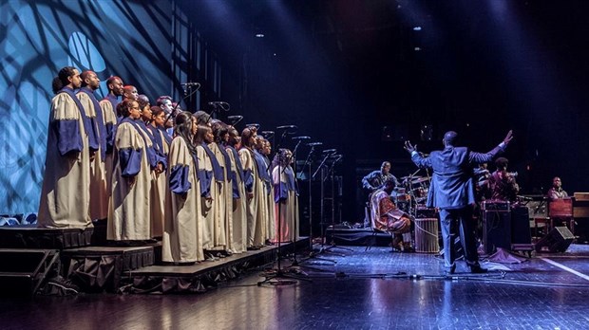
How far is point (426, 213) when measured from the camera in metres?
12.4

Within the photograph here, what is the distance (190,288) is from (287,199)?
4.93m

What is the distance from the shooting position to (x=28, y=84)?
9453 millimetres

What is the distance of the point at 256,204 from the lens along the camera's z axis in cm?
981

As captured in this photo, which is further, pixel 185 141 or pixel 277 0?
pixel 277 0

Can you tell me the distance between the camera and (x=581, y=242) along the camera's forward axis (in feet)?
52.3

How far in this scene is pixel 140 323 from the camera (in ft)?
15.5

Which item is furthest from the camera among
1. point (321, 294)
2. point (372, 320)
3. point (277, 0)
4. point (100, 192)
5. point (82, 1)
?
point (277, 0)

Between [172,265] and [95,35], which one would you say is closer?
[172,265]

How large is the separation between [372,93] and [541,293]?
14274 millimetres

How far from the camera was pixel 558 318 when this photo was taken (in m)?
5.06

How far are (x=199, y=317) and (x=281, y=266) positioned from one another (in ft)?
14.3

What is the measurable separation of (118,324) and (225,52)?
11.1m

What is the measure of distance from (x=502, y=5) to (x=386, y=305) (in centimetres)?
1214

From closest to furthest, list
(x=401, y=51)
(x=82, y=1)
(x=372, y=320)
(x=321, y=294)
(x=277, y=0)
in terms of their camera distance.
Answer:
(x=372, y=320) → (x=321, y=294) → (x=82, y=1) → (x=277, y=0) → (x=401, y=51)

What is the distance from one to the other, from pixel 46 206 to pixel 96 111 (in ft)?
4.24

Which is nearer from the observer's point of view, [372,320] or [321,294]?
[372,320]

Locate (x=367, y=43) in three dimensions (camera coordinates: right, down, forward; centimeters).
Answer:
(234, -393, 1880)

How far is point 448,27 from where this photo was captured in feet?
56.0

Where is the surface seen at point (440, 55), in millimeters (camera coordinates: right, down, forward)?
(4721, -3552, 18906)

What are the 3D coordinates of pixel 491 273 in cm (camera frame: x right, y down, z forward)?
(279, 154, 827)

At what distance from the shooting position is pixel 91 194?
7551 mm

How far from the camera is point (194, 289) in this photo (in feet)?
21.3
